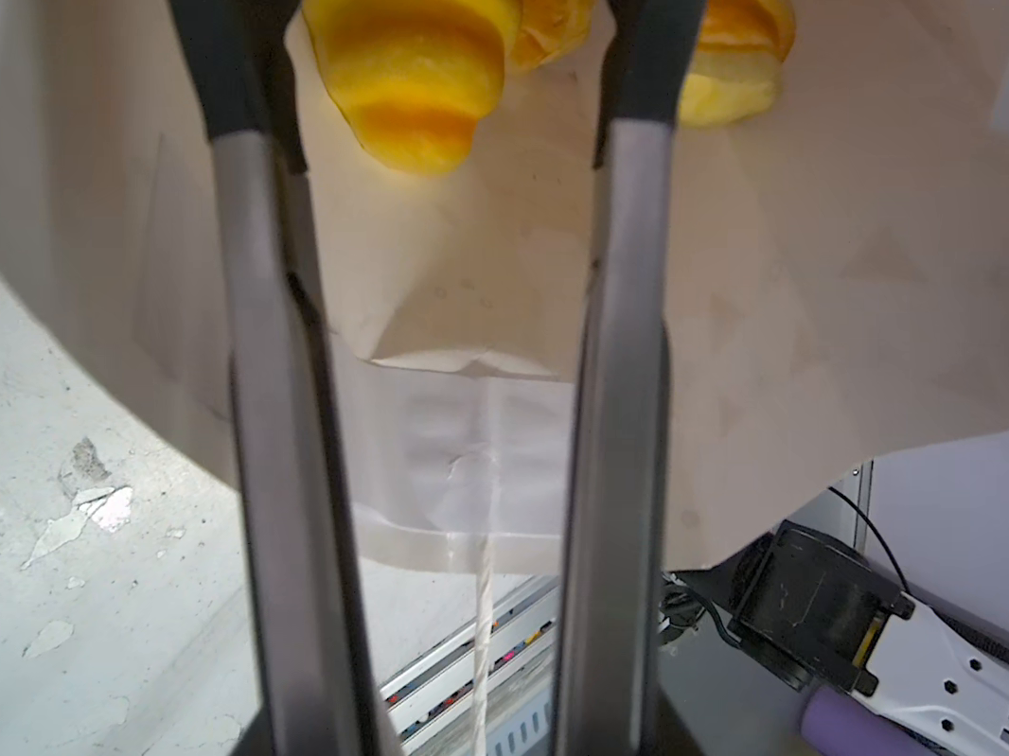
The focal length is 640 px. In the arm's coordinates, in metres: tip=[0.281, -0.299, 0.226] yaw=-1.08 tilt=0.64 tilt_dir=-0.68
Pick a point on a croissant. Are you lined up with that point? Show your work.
Croissant: pixel (413, 6)
Spot straight below the gripper: (173, 354)
Error right in the image ≈ 0.046 m
Error up in the image ≈ 0.108 m
Image right, in the arm's axes = (cos(yaw), sin(yaw)) = (cos(-1.08), sin(-1.08)) = (0.471, -0.882)
Image up, in the arm's axes = (-sin(yaw), cos(yaw)) = (0.882, 0.471)
Move = error right · image right + error up · image up = 0.046 · (0.471, -0.882) + 0.108 · (0.882, 0.471) = (0.117, 0.010) m
Target = tip + move = (0.281, -0.299) + (0.117, 0.010) = (0.398, -0.289) m
Distance to move = √(0.117² + 0.010²) = 0.117 m
Lined up (within 0.02 m)? 0.117 ≥ 0.02, so no
